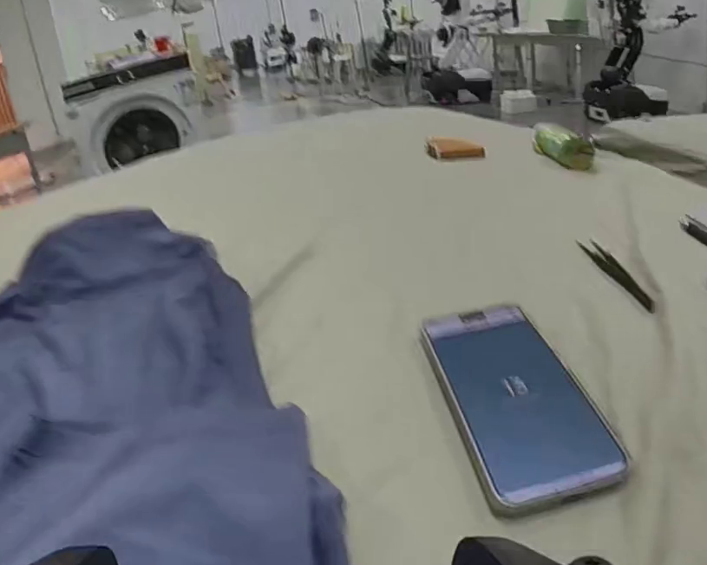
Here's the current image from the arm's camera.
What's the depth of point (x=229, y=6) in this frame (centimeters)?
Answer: Around 711.9 cm.
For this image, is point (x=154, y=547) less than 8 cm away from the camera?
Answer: no
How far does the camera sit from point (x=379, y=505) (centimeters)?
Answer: Roughly 21.4 cm from the viewpoint.
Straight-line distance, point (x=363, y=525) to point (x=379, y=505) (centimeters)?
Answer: Straight line: 1.3 cm.
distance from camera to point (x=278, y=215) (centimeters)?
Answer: 58.2 cm, roughly.
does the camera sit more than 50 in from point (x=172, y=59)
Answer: yes
